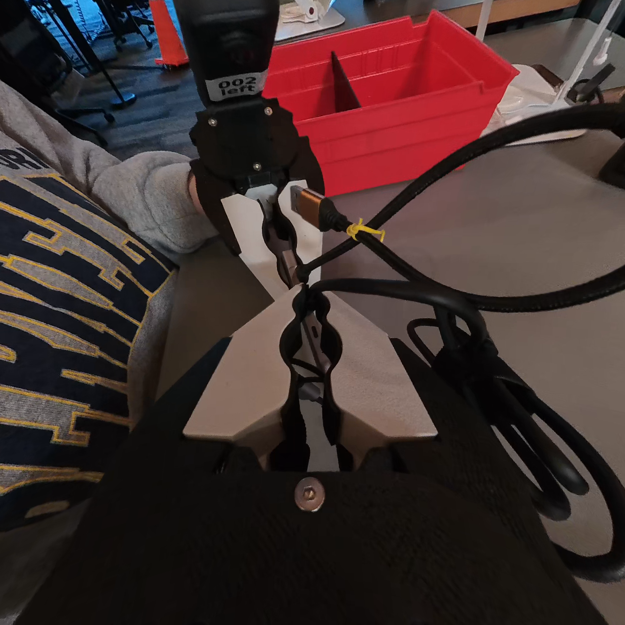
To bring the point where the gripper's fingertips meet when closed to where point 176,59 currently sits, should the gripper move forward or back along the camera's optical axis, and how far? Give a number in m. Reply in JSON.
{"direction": "forward", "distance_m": 2.441}

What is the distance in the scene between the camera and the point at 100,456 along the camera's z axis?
0.661ft

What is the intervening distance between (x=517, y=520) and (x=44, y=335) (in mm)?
266

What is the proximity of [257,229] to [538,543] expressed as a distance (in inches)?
7.50

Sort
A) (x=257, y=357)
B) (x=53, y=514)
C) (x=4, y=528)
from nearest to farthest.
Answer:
(x=257, y=357), (x=4, y=528), (x=53, y=514)

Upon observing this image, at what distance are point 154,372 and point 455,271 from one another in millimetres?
326

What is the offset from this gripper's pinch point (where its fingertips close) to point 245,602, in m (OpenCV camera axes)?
(-0.010, 0.056, -0.115)

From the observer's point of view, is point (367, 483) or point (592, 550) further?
point (592, 550)

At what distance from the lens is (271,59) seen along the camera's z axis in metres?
0.367

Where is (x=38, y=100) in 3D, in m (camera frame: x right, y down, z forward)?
(-1.851, -1.431, 1.772)

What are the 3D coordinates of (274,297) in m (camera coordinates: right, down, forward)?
(-0.028, -0.011, 0.192)

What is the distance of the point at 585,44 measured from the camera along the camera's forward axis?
0.466m

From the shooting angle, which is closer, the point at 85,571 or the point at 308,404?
the point at 85,571

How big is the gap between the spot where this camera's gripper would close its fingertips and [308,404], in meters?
0.118

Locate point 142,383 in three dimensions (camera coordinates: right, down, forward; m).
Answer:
(-0.162, 0.067, 0.250)

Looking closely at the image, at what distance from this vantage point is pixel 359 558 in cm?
4.2

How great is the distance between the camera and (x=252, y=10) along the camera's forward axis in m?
0.111

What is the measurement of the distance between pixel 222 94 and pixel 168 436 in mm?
205

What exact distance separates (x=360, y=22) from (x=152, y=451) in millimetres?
778

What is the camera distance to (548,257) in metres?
0.267

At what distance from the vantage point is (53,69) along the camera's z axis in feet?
6.124

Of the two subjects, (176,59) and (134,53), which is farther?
(134,53)

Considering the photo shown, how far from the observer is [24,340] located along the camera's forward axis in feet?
0.573

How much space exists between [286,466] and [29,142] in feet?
1.278

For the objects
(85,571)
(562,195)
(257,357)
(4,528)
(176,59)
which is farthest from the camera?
(176,59)

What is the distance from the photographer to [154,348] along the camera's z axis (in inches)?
10.75

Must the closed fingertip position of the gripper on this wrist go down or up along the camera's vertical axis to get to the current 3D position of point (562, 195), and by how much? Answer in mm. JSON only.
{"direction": "up", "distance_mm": 123}
